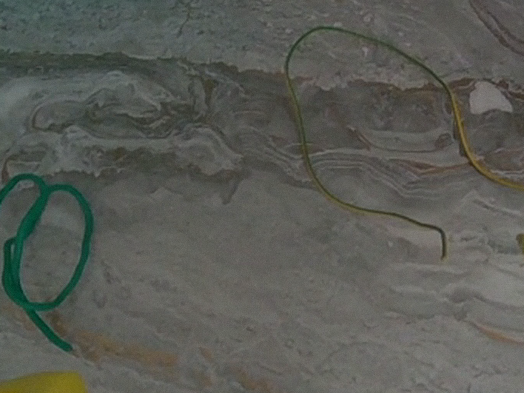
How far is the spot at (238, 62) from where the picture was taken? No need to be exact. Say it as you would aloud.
two hundred eighty-seven millimetres
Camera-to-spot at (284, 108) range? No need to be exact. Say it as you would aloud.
two hundred eighty millimetres
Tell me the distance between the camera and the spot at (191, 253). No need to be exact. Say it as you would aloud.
two hundred fifty-nine millimetres
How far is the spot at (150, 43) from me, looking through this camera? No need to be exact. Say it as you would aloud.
two hundred ninety millimetres
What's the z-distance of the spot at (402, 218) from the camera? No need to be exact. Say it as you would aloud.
two hundred forty-nine millimetres
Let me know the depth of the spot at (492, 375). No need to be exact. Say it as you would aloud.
two hundred forty-one millimetres
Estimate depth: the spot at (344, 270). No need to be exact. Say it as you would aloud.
two hundred fifty-six millimetres
